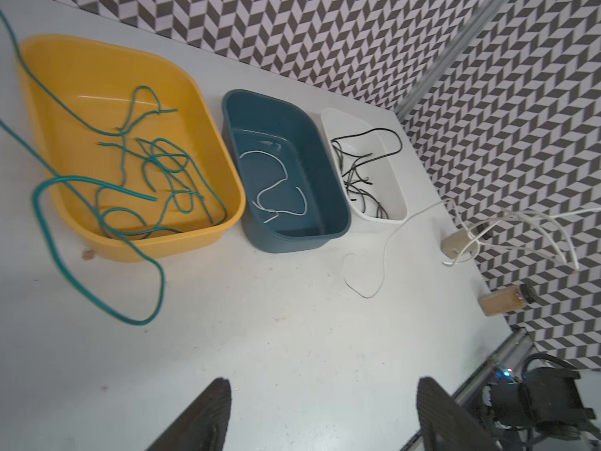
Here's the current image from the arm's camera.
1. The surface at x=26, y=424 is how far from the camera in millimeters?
201 millimetres or so.
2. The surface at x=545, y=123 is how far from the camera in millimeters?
567 millimetres or so.
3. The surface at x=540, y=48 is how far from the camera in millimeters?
575 millimetres or so.
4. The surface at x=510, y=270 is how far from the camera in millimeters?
619 millimetres or so.
